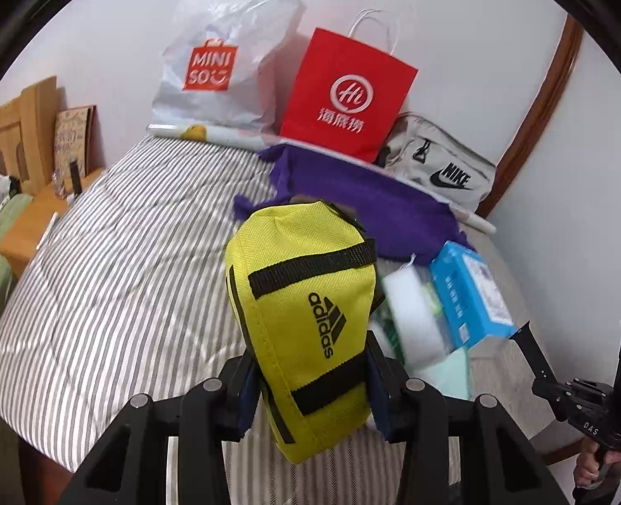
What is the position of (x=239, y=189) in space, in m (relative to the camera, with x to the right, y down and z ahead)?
(-0.102, -0.091, 0.349)

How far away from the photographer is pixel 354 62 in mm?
393

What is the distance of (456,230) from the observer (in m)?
0.43

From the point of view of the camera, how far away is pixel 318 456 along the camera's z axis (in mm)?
146

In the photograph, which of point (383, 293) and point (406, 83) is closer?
point (383, 293)

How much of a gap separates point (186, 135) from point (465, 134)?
2.447 ft

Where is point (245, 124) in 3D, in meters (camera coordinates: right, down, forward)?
(-0.122, -0.245, 0.427)

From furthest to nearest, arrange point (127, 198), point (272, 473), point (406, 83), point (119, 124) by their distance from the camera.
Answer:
point (119, 124) → point (406, 83) → point (127, 198) → point (272, 473)

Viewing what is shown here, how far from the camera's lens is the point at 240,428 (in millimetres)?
61

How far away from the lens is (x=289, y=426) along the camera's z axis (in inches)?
3.25

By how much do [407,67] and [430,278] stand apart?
1.410ft

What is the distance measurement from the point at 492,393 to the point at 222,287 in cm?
35.8

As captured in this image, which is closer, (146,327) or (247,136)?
(146,327)

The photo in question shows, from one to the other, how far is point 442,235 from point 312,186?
257mm

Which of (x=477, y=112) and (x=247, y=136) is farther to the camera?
(x=477, y=112)

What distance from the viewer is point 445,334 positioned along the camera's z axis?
0.28 metres

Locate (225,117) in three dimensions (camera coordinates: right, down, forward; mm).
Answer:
(-156, -252, 403)

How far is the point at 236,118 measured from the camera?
0.41 meters

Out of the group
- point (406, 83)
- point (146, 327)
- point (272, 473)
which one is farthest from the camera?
point (406, 83)

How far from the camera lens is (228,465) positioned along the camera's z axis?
4.84 inches

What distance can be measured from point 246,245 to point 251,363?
45 millimetres

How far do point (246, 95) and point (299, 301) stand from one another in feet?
1.44

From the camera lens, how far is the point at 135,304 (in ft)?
0.60
